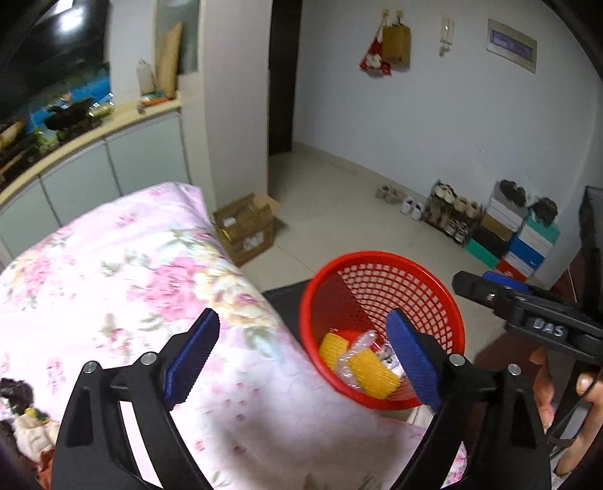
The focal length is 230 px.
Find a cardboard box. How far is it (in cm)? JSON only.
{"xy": [245, 230], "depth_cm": 103.9}
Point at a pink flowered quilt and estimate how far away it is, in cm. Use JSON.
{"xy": [124, 271], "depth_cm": 22.5}
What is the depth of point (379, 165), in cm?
183.6
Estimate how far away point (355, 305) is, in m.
0.361
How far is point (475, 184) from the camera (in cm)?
129.7
